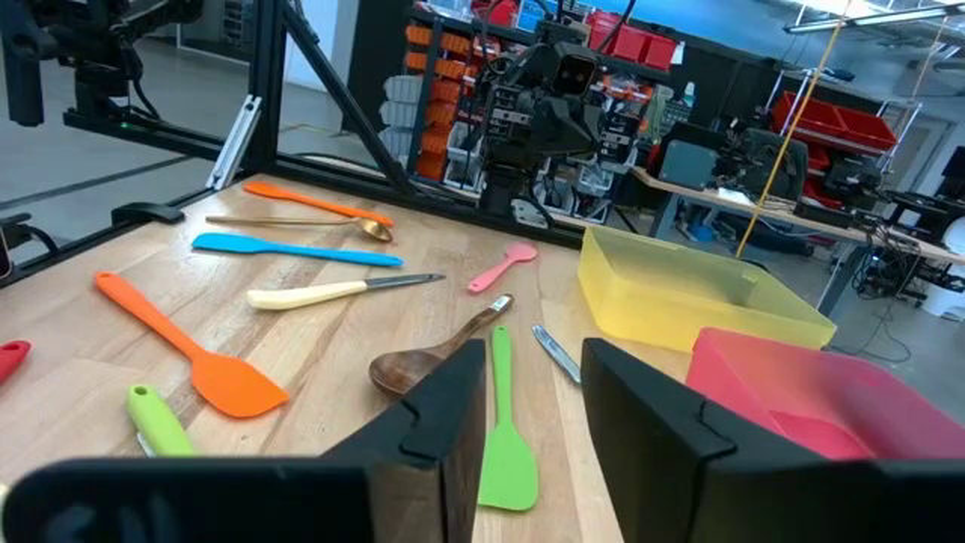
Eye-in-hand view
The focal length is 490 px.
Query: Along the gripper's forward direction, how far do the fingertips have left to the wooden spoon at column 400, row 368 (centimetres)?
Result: Roughly 20.1 centimetres ahead of the tips.
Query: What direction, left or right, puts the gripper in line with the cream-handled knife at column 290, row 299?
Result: Left for the cream-handled knife at column 290, row 299.
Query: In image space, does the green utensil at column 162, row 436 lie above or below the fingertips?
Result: In the photo, the green utensil at column 162, row 436 is below the fingertips.
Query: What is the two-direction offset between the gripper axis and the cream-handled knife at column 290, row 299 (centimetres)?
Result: To center the cream-handled knife at column 290, row 299 on the tool axis, the gripper moves 17.7 centimetres to the left and 10.9 centimetres down.
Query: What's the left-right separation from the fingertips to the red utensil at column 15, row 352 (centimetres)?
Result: That's 28.8 centimetres to the left.
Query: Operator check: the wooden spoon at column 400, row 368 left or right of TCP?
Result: Left, that's it.
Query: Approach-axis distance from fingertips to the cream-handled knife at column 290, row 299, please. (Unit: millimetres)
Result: That'd be 279 millimetres.
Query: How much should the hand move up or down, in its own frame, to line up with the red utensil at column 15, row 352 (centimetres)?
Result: For the arm to point straight at the red utensil at column 15, row 352, its up/down shift in the gripper's own frame is 8.8 centimetres down.
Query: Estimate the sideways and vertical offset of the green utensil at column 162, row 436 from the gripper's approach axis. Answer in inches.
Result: To line the gripper up with the green utensil at column 162, row 436 in its own frame, it should move 7.3 inches to the left and 4.6 inches down.
